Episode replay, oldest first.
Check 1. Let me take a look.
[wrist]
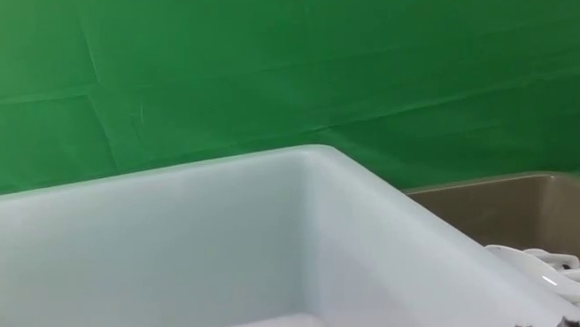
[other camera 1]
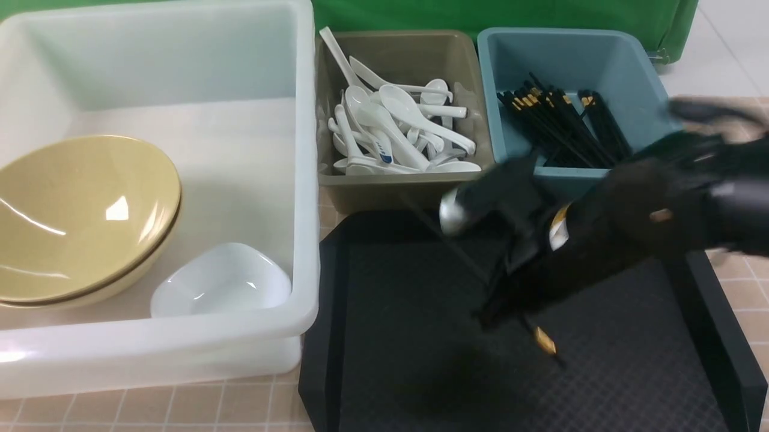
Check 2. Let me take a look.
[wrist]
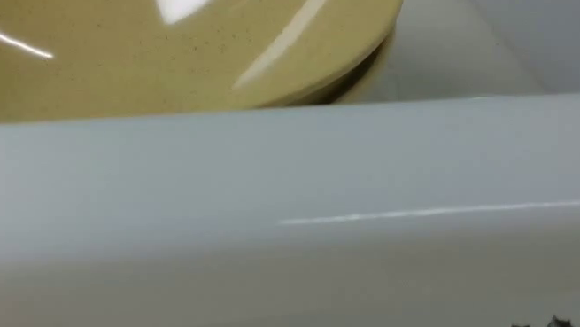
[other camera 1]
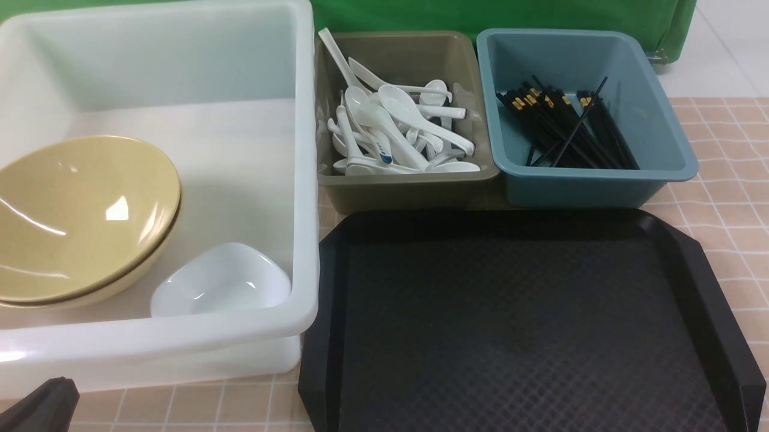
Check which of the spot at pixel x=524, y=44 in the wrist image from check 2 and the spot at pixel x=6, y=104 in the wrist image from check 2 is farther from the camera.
spot at pixel x=524, y=44 in the wrist image from check 2
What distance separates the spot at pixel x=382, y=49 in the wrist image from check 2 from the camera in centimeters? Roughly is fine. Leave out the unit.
25
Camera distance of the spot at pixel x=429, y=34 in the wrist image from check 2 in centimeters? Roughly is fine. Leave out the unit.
47
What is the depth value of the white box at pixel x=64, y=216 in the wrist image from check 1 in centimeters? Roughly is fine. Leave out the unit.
64
